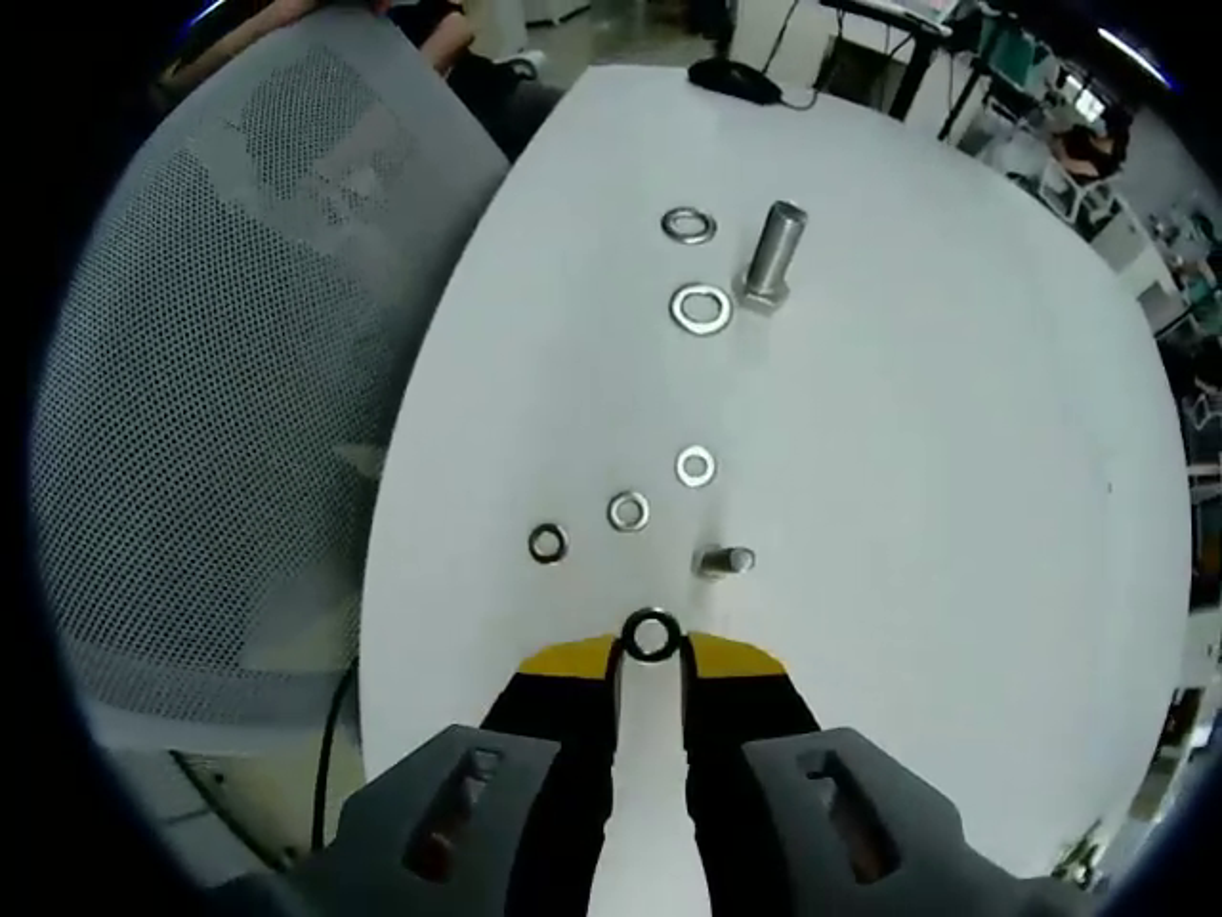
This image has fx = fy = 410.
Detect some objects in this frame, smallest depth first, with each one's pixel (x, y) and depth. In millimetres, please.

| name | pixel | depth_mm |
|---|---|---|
| silver metal washer | [617, 518] | 189 |
| silver hex bolt | [762, 287] | 204 |
| silver metal washer | [678, 298] | 219 |
| silver metal washer | [673, 222] | 238 |

